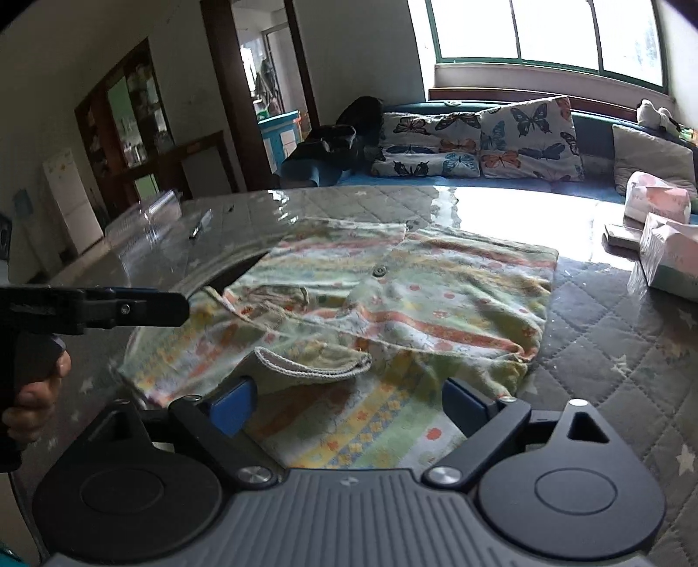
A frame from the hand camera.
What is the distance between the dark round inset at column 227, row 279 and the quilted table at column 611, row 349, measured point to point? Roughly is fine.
about 41 cm

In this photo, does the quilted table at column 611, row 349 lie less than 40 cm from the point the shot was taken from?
yep

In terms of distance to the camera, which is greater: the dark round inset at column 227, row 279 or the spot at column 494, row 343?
the dark round inset at column 227, row 279

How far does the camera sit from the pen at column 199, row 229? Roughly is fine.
about 54 cm

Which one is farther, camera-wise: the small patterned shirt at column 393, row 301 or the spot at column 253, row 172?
the spot at column 253, row 172

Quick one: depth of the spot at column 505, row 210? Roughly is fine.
about 40 cm

